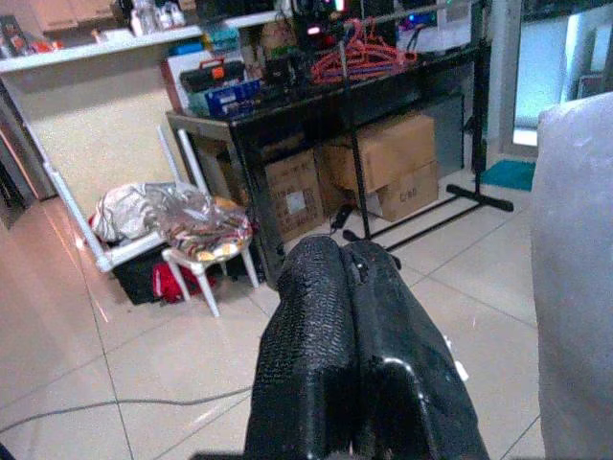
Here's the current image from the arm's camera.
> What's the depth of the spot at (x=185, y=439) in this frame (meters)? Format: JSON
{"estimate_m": 1.051}
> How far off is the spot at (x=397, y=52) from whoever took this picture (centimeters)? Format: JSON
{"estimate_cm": 126.9}
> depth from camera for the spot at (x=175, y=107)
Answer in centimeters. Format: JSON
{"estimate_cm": 171.8}
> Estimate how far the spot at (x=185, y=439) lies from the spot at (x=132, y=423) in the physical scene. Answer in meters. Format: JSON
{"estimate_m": 0.189}
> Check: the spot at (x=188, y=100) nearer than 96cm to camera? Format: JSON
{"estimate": false}
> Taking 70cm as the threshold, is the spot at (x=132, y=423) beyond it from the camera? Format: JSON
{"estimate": true}
